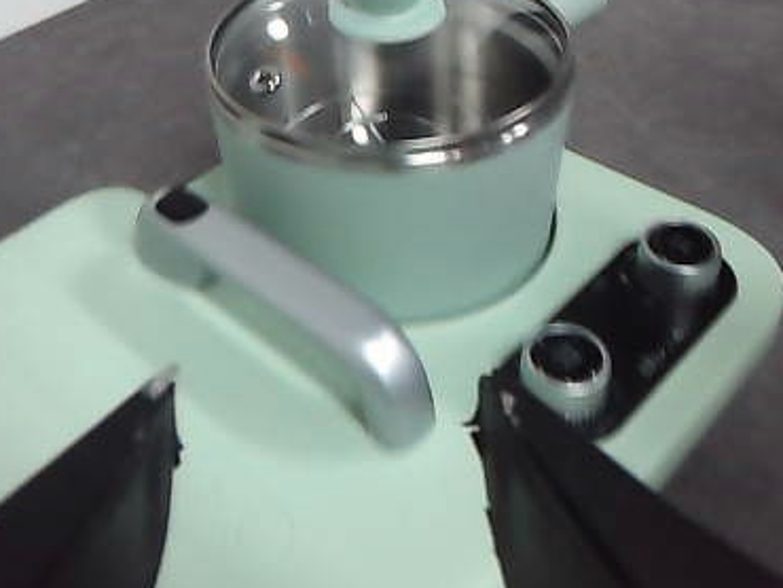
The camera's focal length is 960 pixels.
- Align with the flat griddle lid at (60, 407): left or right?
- Should be left.
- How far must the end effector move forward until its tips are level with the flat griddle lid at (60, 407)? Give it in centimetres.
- 18.5 cm or so.
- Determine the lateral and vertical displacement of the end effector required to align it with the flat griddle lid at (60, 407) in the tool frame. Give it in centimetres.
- The gripper should go 9.5 cm to the left and 12.6 cm down.
